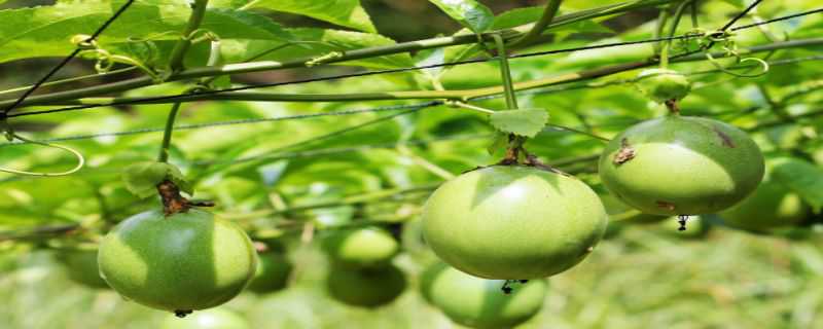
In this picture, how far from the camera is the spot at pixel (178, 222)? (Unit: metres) 0.584m
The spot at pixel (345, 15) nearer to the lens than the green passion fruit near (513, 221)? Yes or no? no
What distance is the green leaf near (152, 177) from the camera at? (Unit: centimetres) 60.3cm
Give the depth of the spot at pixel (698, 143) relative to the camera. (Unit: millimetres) 567mm
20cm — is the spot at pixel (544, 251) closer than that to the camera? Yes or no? no
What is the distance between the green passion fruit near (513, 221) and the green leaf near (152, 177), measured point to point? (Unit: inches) 6.2in
